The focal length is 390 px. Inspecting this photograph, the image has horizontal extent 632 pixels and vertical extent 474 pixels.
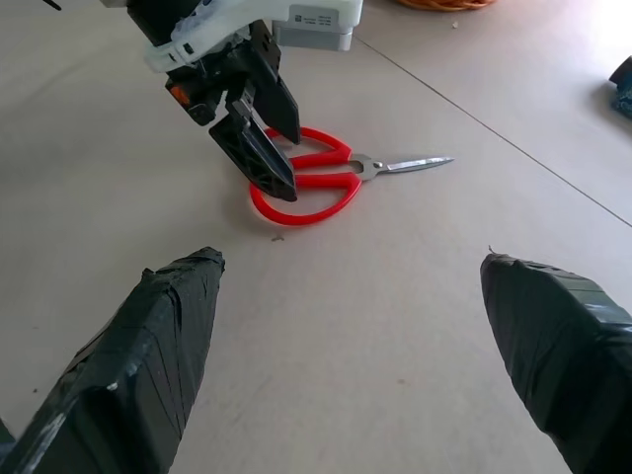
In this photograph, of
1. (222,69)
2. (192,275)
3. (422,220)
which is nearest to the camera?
(192,275)

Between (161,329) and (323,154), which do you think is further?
(323,154)

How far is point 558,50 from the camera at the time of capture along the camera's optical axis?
0.38 m

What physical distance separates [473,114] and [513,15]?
0.562ft

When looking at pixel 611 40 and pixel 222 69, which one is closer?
pixel 222 69

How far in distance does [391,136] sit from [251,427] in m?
0.23

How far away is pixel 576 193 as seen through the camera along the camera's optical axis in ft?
0.97

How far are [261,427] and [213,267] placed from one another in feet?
0.45

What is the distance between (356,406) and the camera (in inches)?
8.14

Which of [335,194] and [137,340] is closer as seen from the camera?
[137,340]

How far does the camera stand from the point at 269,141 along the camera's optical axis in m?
0.23

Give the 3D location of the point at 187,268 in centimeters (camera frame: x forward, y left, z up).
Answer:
(8.4, 2.7, -0.7)

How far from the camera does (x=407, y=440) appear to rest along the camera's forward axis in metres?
0.20

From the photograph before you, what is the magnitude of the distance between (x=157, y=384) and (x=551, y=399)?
0.231 feet

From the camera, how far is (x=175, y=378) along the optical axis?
70 millimetres

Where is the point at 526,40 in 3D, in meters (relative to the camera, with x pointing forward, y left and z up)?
(0.389, -0.217, 0.197)

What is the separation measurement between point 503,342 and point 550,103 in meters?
0.34

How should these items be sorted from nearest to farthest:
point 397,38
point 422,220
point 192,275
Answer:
point 192,275
point 422,220
point 397,38

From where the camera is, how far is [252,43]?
0.665 feet

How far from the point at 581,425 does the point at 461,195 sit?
23.7 cm

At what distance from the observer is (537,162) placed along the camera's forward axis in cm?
30.9

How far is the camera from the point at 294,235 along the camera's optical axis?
0.835 feet

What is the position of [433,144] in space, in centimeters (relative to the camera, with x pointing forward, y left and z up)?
(30.5, -9.6, 7.2)
